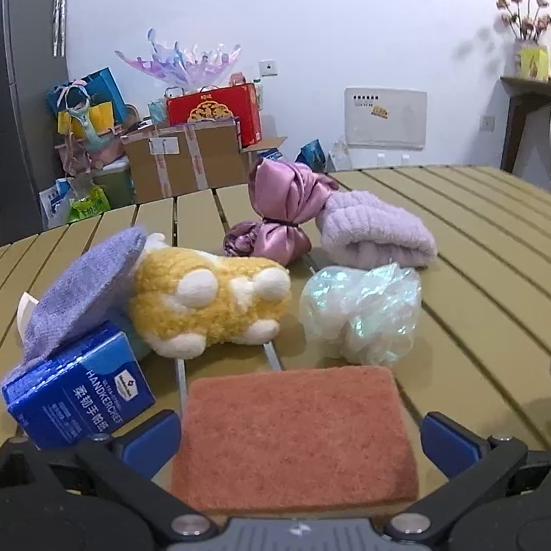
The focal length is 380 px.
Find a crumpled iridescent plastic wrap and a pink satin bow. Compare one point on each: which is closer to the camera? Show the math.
Crumpled iridescent plastic wrap: at (362, 314), depth ≈ 19.2 cm
Pink satin bow: at (289, 213), depth ≈ 28.8 cm
Depths: 19.2 < 28.8
Closer: crumpled iridescent plastic wrap
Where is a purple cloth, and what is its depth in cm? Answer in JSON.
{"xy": [87, 288], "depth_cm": 16.3}
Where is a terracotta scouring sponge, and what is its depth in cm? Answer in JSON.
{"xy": [299, 434], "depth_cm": 14.8}
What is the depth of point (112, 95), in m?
1.534
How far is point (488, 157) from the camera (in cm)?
178.7
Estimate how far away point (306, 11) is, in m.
1.424
